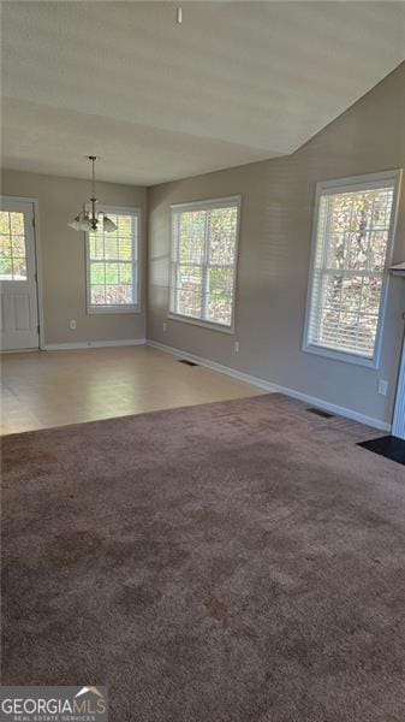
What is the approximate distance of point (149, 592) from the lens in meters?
1.94

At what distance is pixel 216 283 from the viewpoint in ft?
19.4

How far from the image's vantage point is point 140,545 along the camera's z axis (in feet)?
7.39

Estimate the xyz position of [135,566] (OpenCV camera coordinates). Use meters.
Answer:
(-0.31, 0.94, 2.10)

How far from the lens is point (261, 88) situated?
3.54m

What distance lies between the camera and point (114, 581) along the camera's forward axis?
1.99 metres

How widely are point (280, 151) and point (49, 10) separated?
2.52 metres

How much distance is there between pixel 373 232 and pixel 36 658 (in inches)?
147

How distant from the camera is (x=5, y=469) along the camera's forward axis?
9.78 feet

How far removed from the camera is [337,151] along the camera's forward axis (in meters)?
4.16

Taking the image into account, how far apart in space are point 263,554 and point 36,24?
3.24m

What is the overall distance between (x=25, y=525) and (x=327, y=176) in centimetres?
381

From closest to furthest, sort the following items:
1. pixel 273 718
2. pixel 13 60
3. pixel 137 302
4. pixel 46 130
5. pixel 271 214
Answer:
pixel 273 718, pixel 13 60, pixel 46 130, pixel 271 214, pixel 137 302

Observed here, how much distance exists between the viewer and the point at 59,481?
2854mm

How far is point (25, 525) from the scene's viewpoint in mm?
2385

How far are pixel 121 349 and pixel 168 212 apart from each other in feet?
7.18

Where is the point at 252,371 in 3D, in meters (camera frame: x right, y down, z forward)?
(0.60, 0.12, 5.43)

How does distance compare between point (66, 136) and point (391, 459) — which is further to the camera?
point (66, 136)

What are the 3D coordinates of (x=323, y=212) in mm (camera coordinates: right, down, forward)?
(1149, -1405, 4336)

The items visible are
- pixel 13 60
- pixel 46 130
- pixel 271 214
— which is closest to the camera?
pixel 13 60

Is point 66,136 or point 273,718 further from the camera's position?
point 66,136

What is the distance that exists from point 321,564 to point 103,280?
5.86 metres
